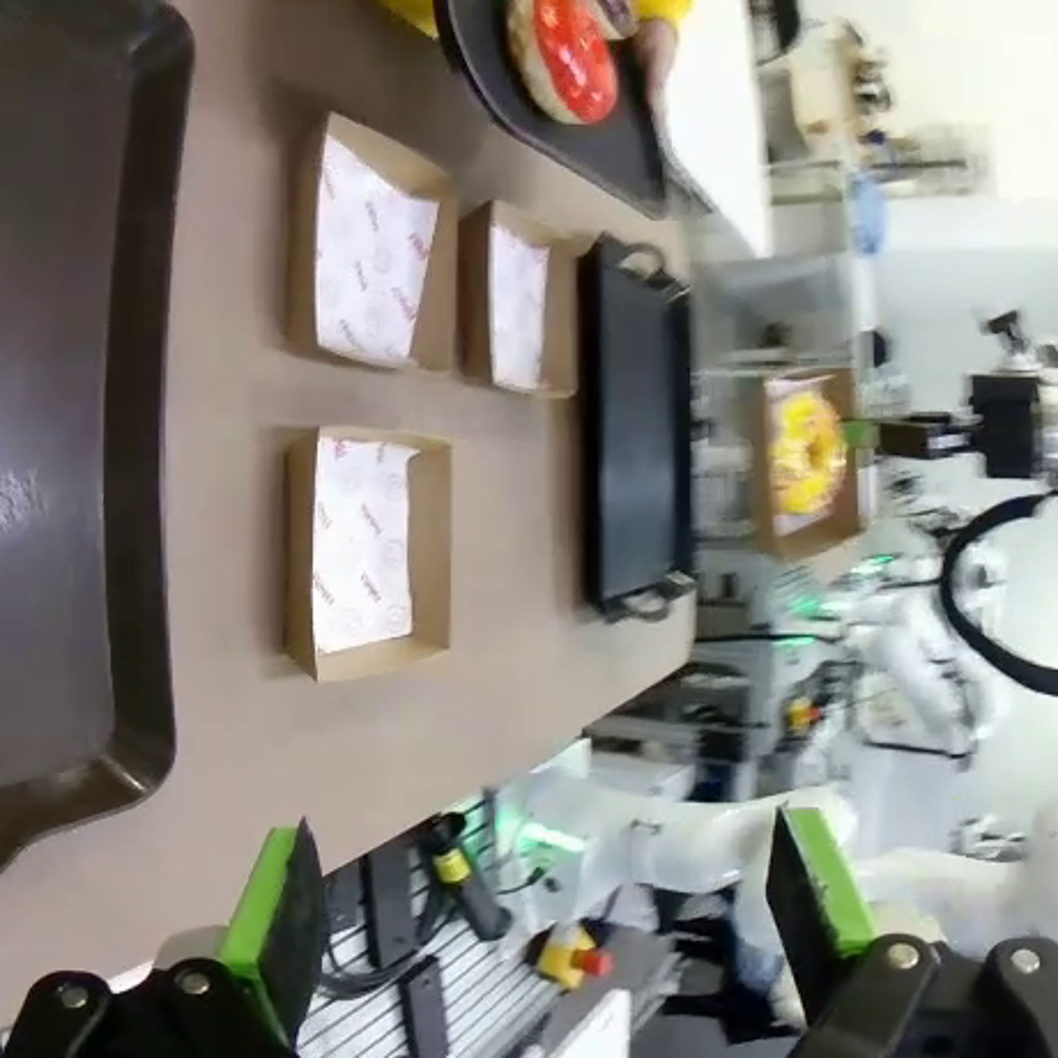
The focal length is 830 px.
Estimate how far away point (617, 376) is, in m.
0.850
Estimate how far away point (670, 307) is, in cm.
98.3
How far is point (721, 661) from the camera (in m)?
2.474
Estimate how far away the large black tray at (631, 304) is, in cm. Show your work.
Physical size ≈ 40.7 cm
Opposite edges: (634, 246), (638, 617)
Size in the image = sqrt((638 - 634)^2 + (617 - 246)^2) = 371 px
Depth = focal length * physical size / size in the image = 830 * 40.7 / 371 = 91.1 cm
